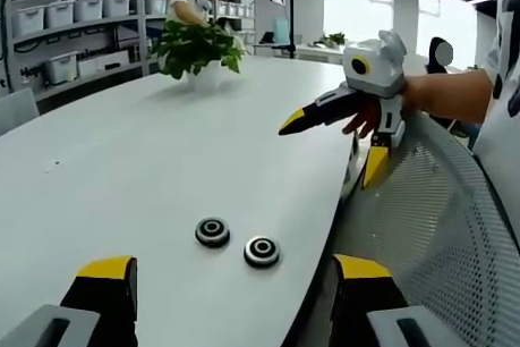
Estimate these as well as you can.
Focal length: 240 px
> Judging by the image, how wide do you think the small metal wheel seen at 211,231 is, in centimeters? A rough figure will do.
I'd say 4 centimeters.
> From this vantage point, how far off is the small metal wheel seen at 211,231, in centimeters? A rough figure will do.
It's 29 centimeters away.
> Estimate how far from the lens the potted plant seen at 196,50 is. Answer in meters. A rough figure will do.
Roughly 0.85 meters from the viewpoint.
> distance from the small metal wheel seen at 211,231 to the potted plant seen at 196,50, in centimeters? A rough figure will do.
Just about 75 centimeters.
